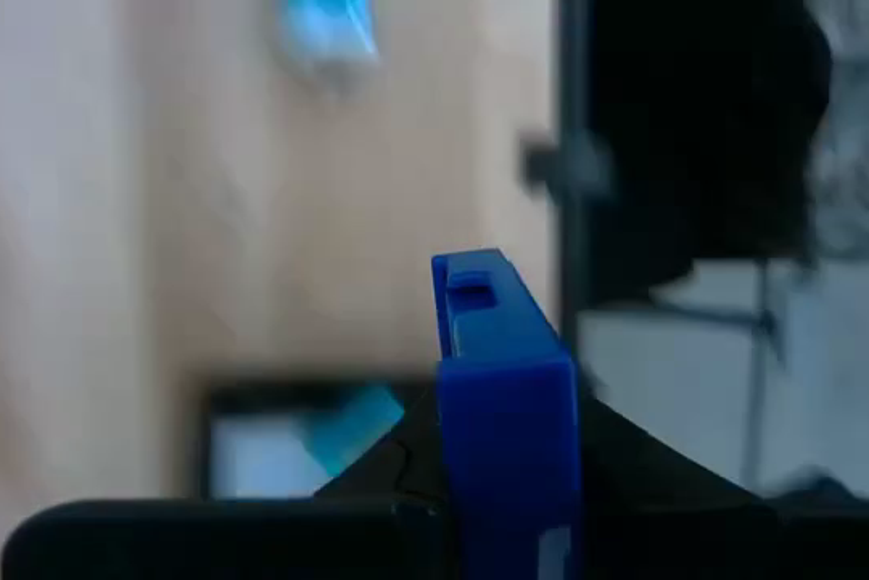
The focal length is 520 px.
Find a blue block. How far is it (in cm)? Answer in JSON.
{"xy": [502, 421], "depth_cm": 5.9}
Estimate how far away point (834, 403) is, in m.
1.46
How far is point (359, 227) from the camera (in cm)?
21.3
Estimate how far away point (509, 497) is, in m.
0.06
